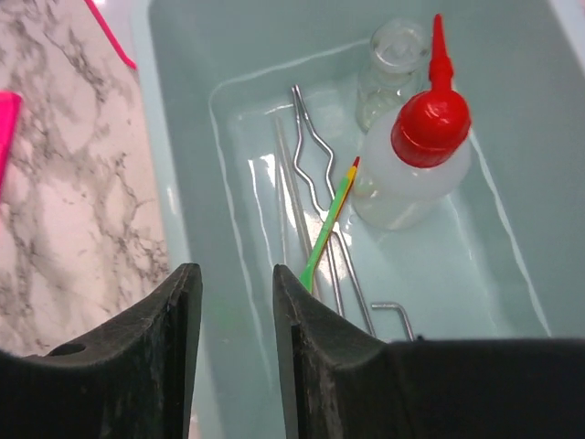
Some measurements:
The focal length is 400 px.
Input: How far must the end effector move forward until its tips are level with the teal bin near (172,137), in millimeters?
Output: 87mm
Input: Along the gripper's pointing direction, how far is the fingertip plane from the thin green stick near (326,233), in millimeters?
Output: 110mm
